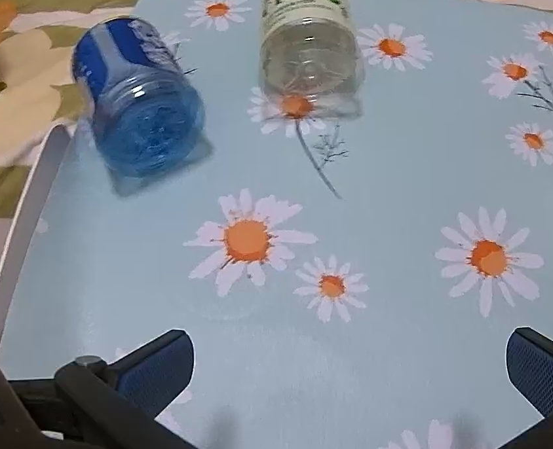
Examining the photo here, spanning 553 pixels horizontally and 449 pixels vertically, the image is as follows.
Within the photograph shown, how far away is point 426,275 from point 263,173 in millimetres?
109

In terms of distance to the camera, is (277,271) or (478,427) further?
(277,271)

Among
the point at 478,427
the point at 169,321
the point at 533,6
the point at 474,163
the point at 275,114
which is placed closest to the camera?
the point at 478,427

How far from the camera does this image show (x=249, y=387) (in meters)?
0.219

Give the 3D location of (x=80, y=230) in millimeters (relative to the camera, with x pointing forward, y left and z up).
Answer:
(257, 110, -3)

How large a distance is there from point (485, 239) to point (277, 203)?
0.390 feet

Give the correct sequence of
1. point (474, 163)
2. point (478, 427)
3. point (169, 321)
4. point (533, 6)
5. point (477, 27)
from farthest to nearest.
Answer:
point (533, 6) > point (477, 27) > point (474, 163) > point (169, 321) > point (478, 427)

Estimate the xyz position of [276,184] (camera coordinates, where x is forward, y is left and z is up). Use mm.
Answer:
(278, 0, 22)

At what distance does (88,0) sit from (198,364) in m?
0.714

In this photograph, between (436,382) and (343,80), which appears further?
(343,80)

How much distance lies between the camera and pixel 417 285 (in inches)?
9.56

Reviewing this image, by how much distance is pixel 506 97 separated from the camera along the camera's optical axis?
0.313 meters

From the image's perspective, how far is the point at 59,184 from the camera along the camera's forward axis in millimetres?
263

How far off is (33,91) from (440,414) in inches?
23.94

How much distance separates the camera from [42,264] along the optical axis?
23.6cm

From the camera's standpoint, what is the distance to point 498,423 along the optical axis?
20.2 centimetres

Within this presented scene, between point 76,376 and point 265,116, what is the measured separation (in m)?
0.238

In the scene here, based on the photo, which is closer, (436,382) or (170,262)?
(436,382)

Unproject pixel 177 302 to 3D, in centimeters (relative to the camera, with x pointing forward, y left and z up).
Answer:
(24.2, 5.1, -3.9)

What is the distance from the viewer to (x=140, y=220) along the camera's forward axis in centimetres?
26.8

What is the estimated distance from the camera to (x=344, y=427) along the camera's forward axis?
207 mm

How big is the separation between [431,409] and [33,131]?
535 millimetres

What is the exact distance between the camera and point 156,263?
254mm
